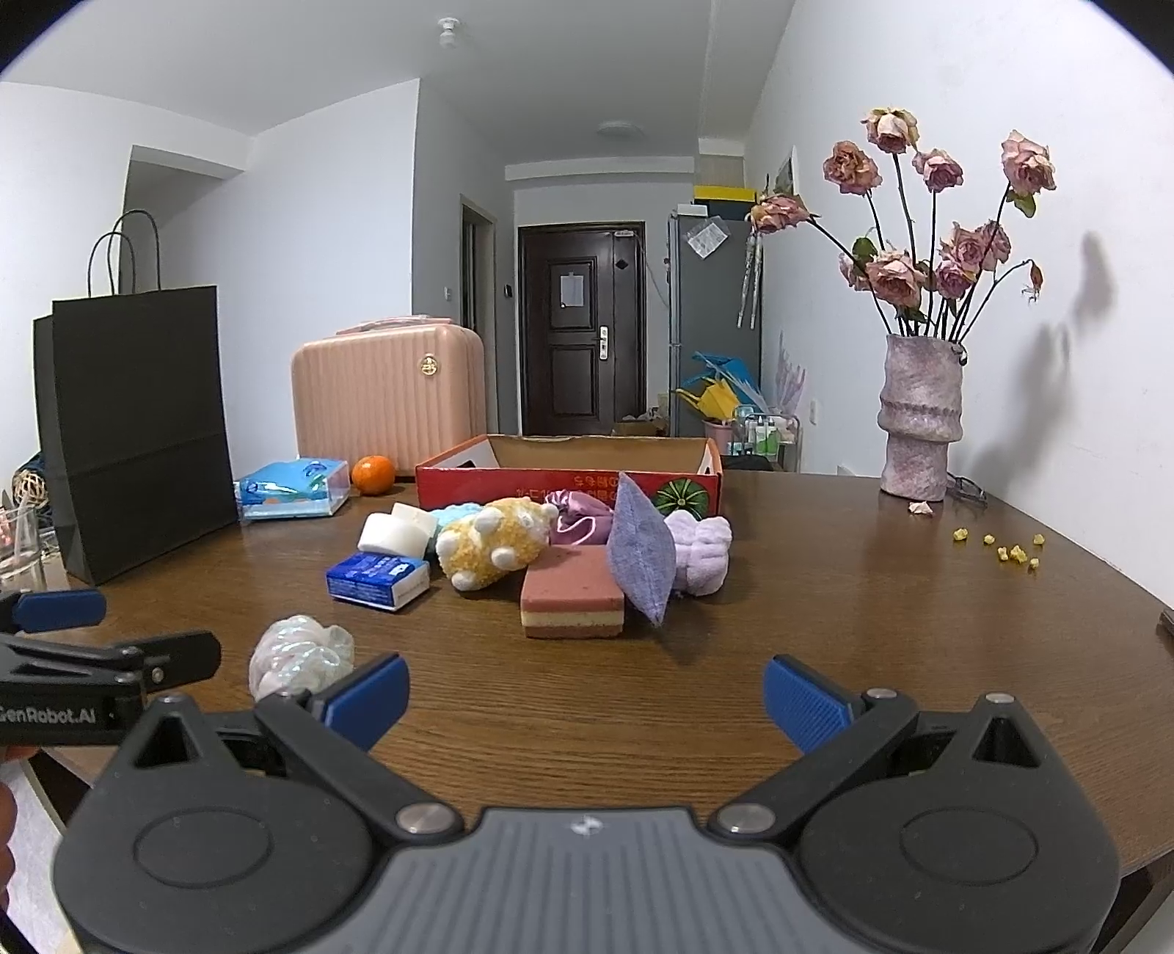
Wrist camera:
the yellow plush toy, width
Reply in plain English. About 5.3 centimeters across.
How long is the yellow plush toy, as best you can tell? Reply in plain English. 10.6 centimeters end to end.
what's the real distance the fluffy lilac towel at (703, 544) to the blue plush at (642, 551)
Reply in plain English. About 10.8 centimeters.
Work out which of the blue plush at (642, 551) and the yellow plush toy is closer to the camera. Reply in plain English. The blue plush is nearer.
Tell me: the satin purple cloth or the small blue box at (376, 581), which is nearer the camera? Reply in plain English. Pretty sure it's the small blue box.
